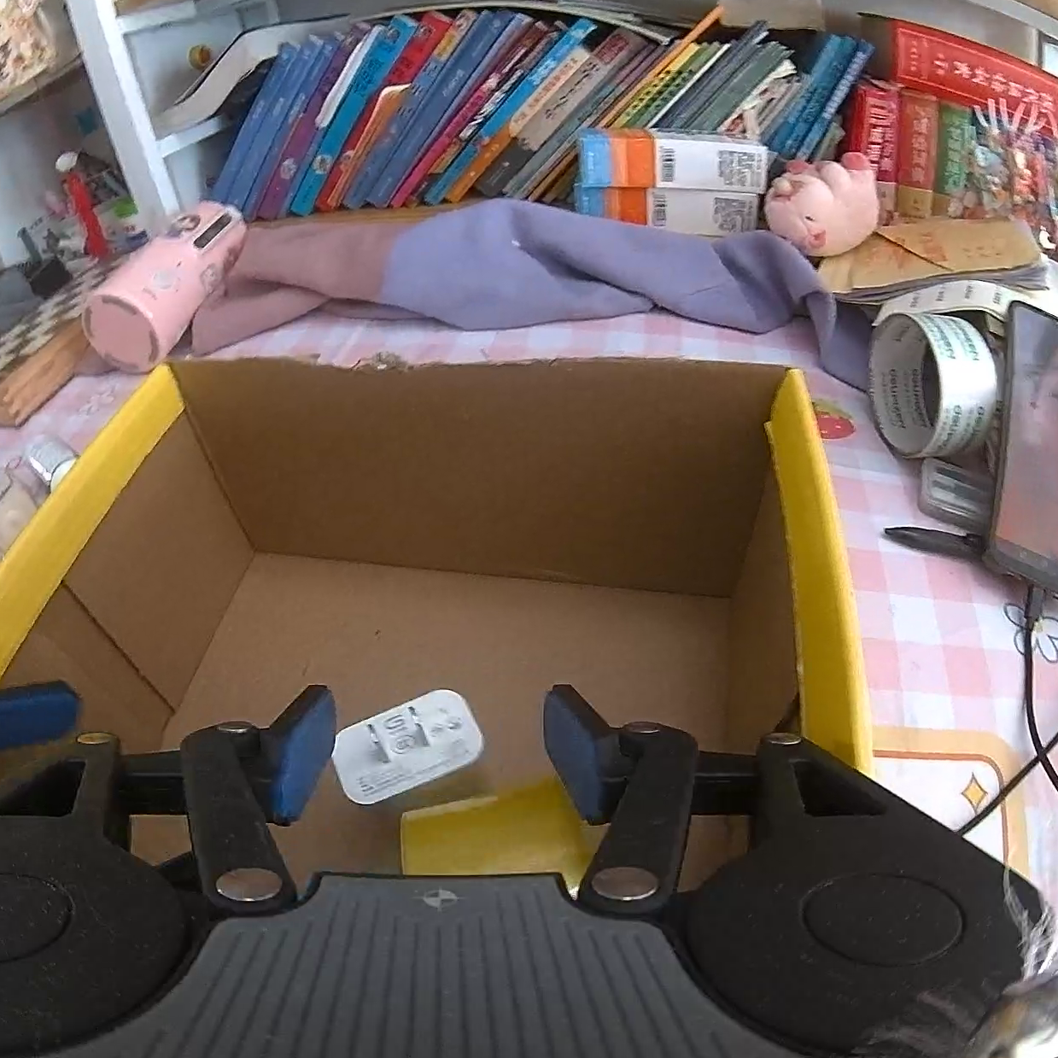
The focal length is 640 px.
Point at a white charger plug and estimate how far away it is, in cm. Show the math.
Position in the image: (411, 748)
Opposite edges: (336, 777), (475, 718)
Apparent size = sqrt((475 - 336)^2 + (777 - 718)^2) = 151 px
Real size ≈ 4.6 cm
Depth = focal length * real size / apparent size = 640 * 4.6 / 151 = 19.5 cm
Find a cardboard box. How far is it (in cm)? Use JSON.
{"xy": [812, 577], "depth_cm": 13.8}
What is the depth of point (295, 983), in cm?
4.1
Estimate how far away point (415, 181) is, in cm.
53.5
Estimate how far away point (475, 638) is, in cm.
27.2
